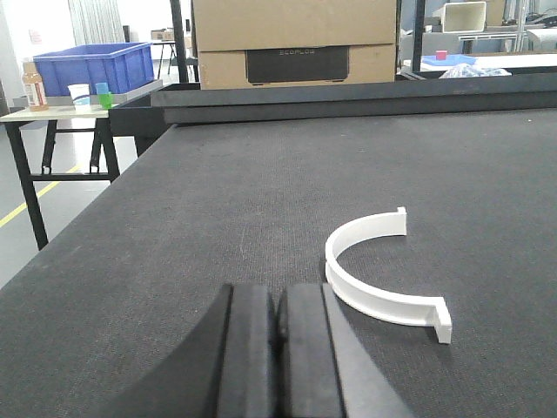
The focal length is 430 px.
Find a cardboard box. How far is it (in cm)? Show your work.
Position in the image: (231, 25)
Opposite edges: (196, 26), (395, 26)
Size in the image = 395 - 196 = 199 px
Physical size ≈ 45.9 cm
Depth = focal length * physical size / size in the image = 430 * 45.9 / 199 = 99.2 cm
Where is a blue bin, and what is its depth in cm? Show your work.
Position in the image: (123, 65)
Opposite edges: (39, 72), (152, 67)
Size in the image = sqrt((152 - 39)^2 + (72 - 67)^2) = 113 px
Physical size ≈ 45.3 cm
Depth = focal length * physical size / size in the image = 430 * 45.3 / 113 = 172.4 cm
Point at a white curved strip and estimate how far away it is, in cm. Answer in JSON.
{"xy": [406, 309], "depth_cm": 33.8}
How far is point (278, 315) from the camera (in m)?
0.094
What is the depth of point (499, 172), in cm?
64.3
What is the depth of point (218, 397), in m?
0.070
